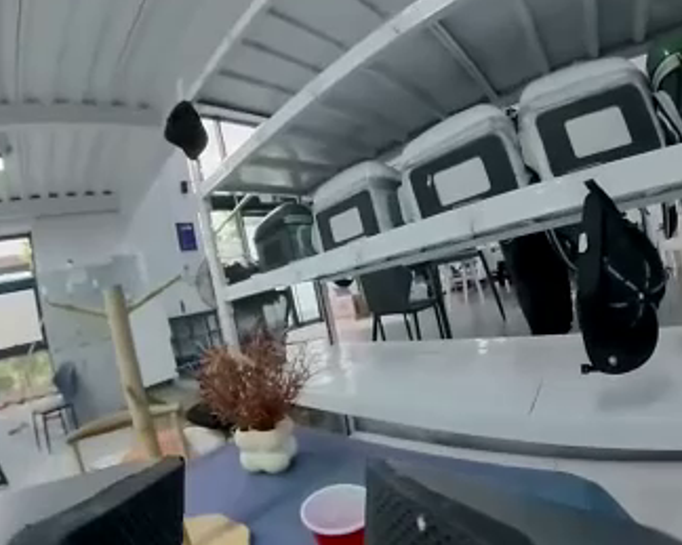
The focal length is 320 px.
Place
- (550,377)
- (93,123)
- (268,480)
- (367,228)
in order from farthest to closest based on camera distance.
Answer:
(93,123) > (367,228) > (550,377) > (268,480)

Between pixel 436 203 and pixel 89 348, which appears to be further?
pixel 89 348

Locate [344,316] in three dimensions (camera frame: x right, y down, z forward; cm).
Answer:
(7.0, 79.0, 573.7)

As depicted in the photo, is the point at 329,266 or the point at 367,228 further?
the point at 367,228

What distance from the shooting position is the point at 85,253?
314.9 cm

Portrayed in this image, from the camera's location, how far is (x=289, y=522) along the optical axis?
330 mm

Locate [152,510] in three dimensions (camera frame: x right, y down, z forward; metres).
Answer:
(-0.047, 0.062, 0.060)

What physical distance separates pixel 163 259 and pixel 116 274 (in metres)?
0.77

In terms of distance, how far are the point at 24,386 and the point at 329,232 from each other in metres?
4.14

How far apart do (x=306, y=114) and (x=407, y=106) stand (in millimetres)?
330

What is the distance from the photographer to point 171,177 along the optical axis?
14.077ft

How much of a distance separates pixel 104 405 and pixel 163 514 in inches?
155.21

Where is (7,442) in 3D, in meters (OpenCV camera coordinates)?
(-3.356, 1.726, 1.850)

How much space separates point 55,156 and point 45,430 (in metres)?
2.83

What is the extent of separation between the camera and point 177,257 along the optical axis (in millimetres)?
4103

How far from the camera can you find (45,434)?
205.0 cm

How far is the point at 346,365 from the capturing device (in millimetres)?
1145

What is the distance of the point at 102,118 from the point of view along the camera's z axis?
6.613 ft

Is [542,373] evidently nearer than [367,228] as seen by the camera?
Yes

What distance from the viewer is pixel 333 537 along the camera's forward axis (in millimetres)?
230

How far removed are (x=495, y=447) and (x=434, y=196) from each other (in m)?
0.56

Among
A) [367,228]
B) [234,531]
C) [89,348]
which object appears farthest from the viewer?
[89,348]

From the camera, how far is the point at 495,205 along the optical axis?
1.758 feet
